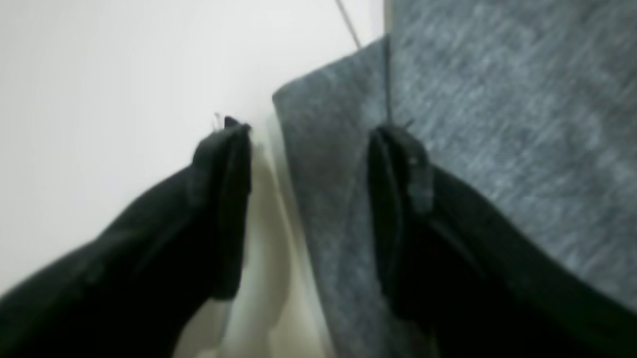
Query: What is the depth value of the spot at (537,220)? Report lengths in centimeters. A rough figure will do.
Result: 11 centimeters.
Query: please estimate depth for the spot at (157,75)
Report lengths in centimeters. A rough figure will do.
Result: 13 centimeters.
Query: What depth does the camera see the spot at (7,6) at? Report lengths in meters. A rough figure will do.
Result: 0.13 meters.
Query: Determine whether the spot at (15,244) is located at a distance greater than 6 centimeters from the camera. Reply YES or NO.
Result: YES.
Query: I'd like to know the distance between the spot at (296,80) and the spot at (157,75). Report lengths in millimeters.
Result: 45 millimeters.
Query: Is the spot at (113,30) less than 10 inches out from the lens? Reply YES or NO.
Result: YES.
